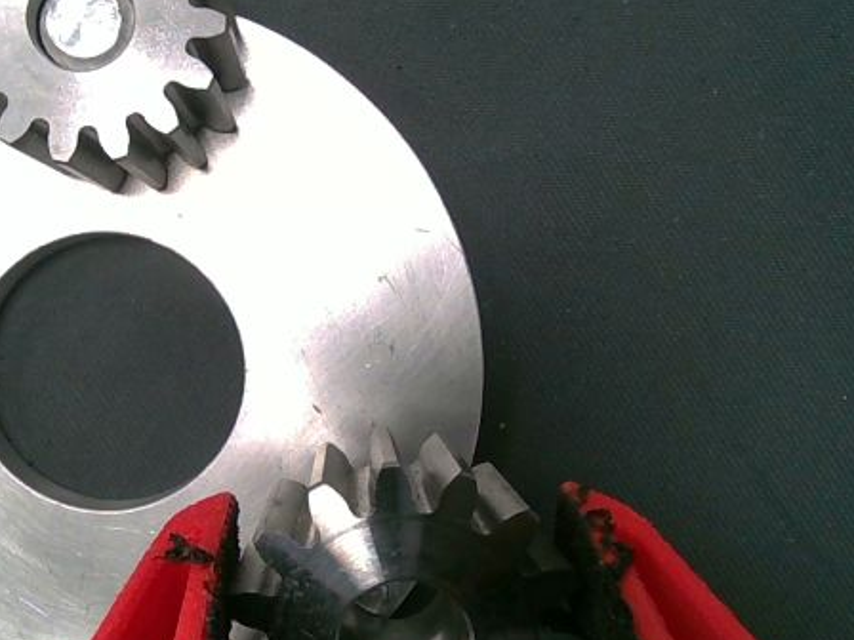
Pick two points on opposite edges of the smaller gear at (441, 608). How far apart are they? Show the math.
Actual span ≈ 3.7 cm
Endpoints: (233, 608), (555, 608)
Span in the image = 555 - 233 = 322 px
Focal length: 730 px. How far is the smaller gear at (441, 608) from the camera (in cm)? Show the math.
Distance = focal length · actual span / span in the image = 730 · 3.7 / 322 = 8.4 cm
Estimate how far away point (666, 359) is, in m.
0.143
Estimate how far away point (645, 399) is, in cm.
14.3
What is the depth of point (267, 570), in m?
0.087
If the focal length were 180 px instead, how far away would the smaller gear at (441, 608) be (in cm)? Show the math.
Distance = focal length · actual span / span in the image = 180 · 3.7 / 322 = 2.1 cm
